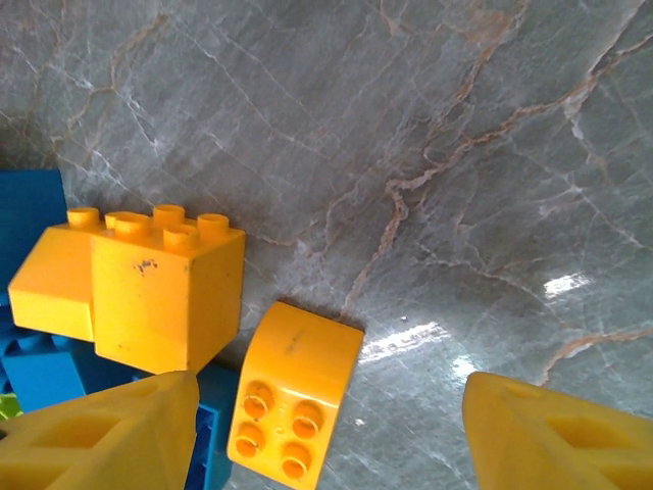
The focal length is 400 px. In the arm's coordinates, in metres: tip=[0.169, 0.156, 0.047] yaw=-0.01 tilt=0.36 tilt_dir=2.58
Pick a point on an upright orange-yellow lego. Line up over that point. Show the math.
Upright orange-yellow lego: at (153, 296)
Spot straight below the gripper: (367, 323)
Offset right in the picture: about -0.052 m
Offset up in the picture: about 0.015 m
Picture right, in the arm's axes = (cos(yaw), sin(yaw)) = (cos(-0.01), sin(-0.01)) = (1.000, -0.010)
Picture up, in the arm's axes = (-sin(yaw), cos(yaw)) = (0.010, 1.000)
Move = offset right * picture right + offset up * picture up = -0.052 * (1.000, -0.010) + 0.015 * (0.010, 1.000) = (-0.052, 0.016) m
Target = tip + move = (0.169, 0.156) + (-0.052, 0.016) = (0.117, 0.172) m
Length of the move = sqrt((-0.052)^2 + 0.016^2) = 0.054 m
Already lined up (within 0.02 m)? 0.054 >= 0.02, so no
